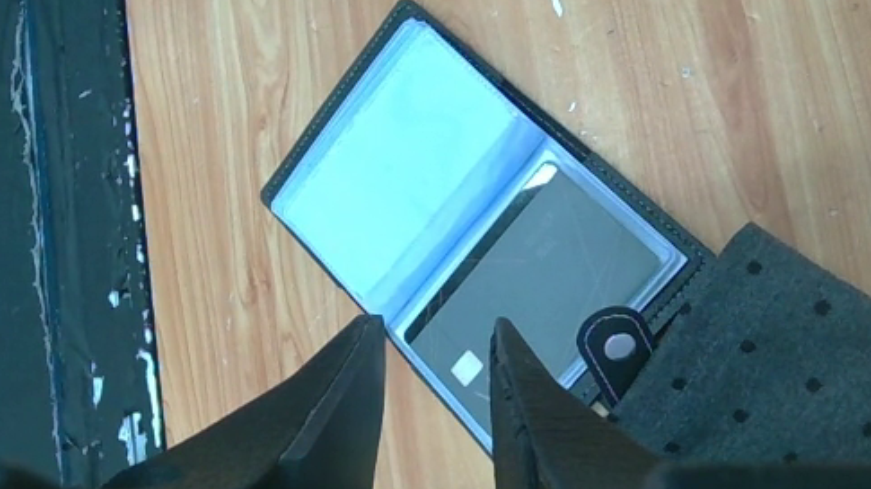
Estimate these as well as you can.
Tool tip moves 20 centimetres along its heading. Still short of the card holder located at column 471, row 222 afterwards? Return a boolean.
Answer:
False
